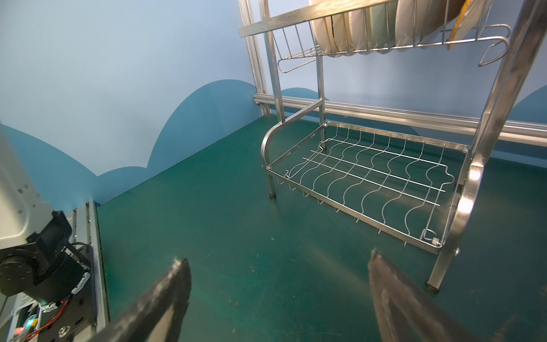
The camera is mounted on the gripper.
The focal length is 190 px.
Prompt: Is the dish rack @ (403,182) positioned less than 20 centimetres from the arm's fingertips?
A. Yes B. No
Response: B.

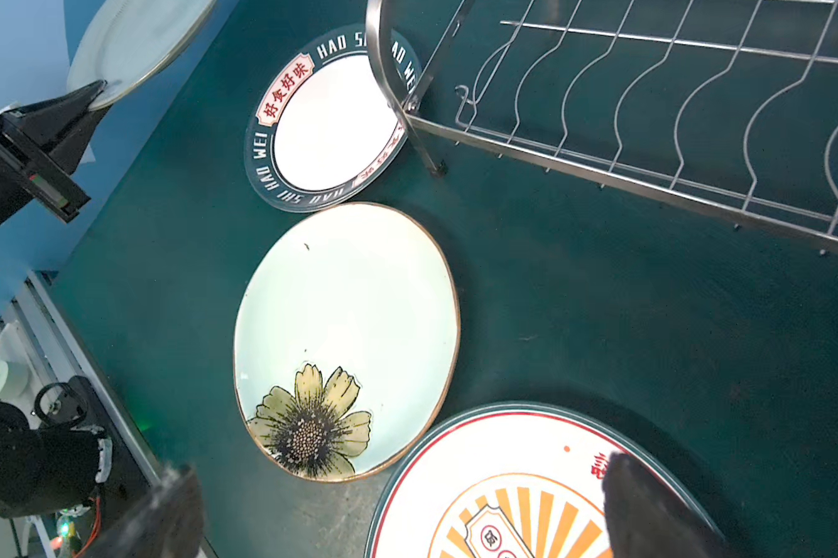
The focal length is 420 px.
Prompt: Is the cream sprigged plate @ (348,314) positioned less than 10 centimetres from the arm's fingertips?
A. Yes B. No
Response: B.

